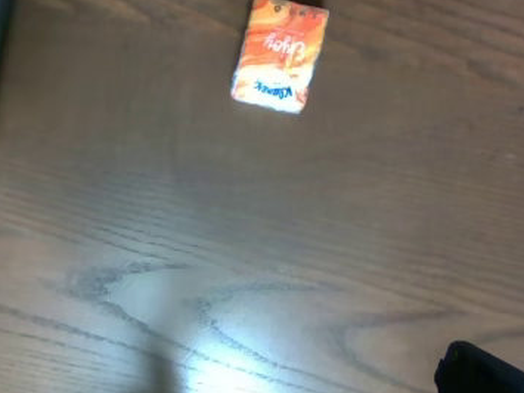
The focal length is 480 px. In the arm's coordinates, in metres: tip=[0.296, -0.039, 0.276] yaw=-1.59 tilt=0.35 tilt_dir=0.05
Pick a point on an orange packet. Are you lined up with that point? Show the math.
Orange packet: at (284, 33)
Where the gripper would land: (210, 205)
Error right in the picture ≈ 0.051 m
Error up in the picture ≈ 0.126 m
Picture right, in the arm's axes = (cos(yaw), sin(yaw)) = (cos(-1.59), sin(-1.59)) = (-0.019, -1.000)
Picture up, in the arm's axes = (-sin(yaw), cos(yaw)) = (1.000, -0.019)
Move = error right × picture right + error up × picture up = 0.051 × (-0.019, -1.000) + 0.126 × (1.000, -0.019) = (0.125, -0.053) m
Goal = tip + move = (0.296, -0.039) + (0.125, -0.053) = (0.421, -0.092) m
Length of the move = √(0.125² + (-0.053)²) = 0.136 m
Lined up (within 0.02 m)? 0.136 ≥ 0.02, so no
